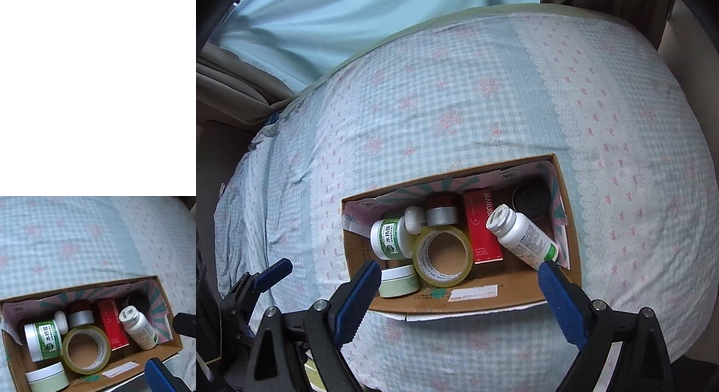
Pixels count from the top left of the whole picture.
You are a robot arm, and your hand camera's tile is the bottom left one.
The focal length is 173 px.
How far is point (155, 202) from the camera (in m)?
0.566
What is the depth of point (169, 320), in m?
0.324
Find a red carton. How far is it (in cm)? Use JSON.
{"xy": [112, 323], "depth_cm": 34.7}
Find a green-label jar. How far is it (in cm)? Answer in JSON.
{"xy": [43, 339], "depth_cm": 27.9}
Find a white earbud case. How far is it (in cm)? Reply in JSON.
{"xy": [61, 321], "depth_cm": 31.0}
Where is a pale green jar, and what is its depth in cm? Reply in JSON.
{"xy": [46, 379], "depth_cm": 26.2}
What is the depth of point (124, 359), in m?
0.347
